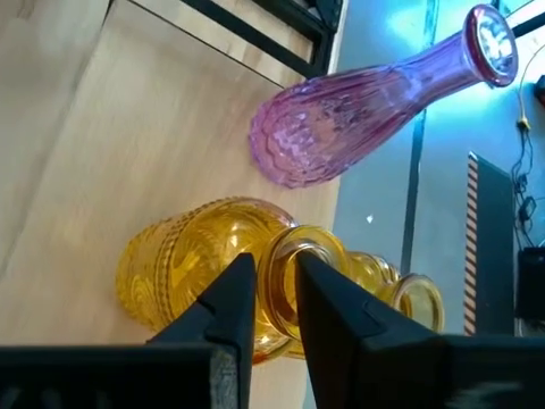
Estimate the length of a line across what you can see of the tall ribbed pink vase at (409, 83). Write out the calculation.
Physical size ≈ 15.0 cm
Opposite edges: (254, 161), (512, 32)
Apparent size = √((512 − 254)² + (161 − 32)²) = 288 px
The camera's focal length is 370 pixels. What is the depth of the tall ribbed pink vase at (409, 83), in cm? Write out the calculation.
Depth = focal length × physical size ÷ apparent size = 370 × 15.0 ÷ 288 = 19.3 cm
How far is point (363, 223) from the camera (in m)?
1.713
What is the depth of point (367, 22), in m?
2.020
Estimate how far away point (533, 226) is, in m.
2.509
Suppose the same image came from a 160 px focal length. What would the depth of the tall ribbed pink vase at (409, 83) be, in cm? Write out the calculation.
Depth = focal length × physical size ÷ apparent size = 160 × 15.0 ÷ 288 = 8.3 cm
